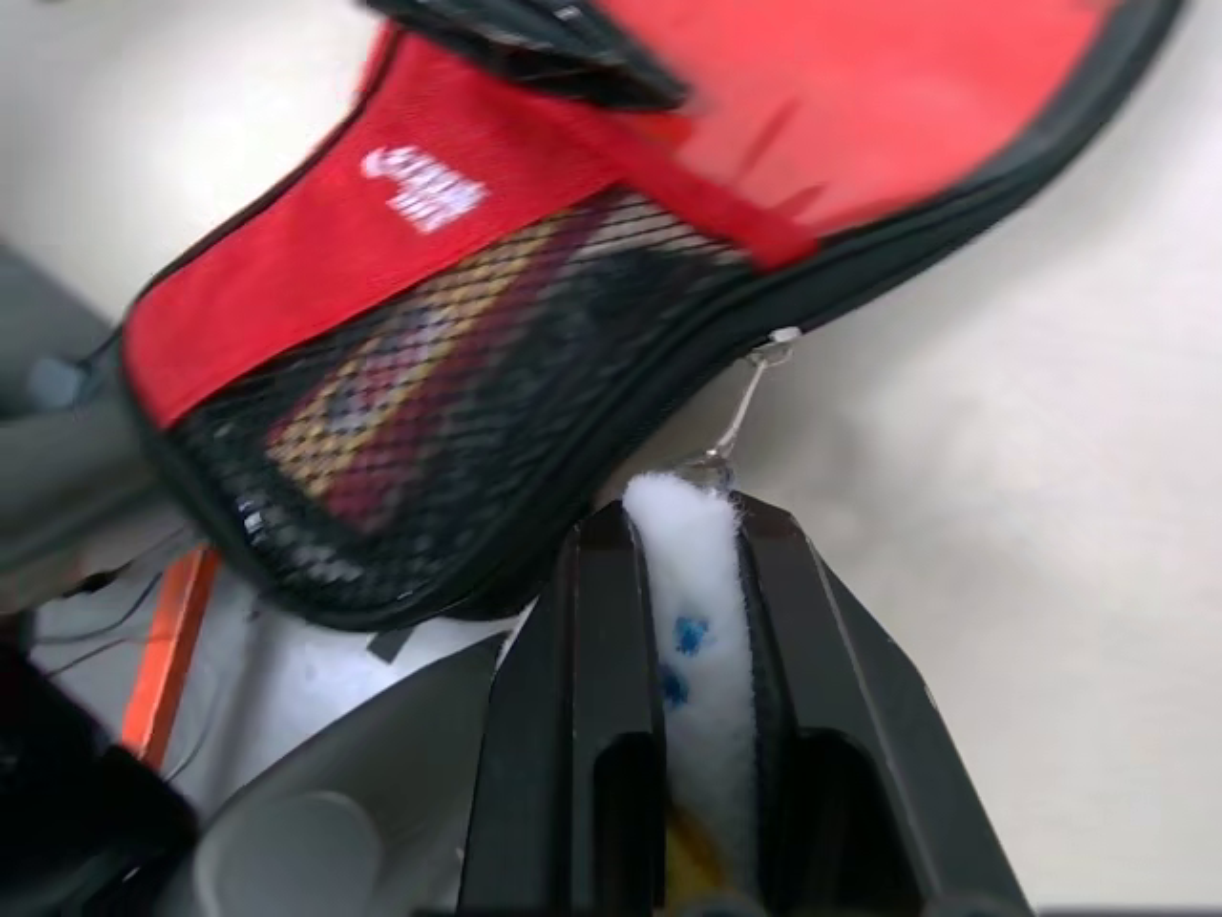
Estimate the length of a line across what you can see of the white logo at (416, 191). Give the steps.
Real span ~ 1.5 cm
Opposite edges: (403, 216), (434, 159)
Span in pixels = sqrt((434 - 403)**2 + (216 - 159)**2) = 65 px
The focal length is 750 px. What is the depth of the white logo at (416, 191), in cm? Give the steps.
Depth = focal length * real span / span in pixels = 750 * 1.5 / 65 = 17.3 cm
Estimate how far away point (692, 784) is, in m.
0.068
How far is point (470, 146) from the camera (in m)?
0.165
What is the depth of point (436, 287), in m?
0.158
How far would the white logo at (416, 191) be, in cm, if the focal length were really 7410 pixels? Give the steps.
Depth = focal length * real span / span in pixels = 7410 * 1.5 / 65 = 171.0 cm
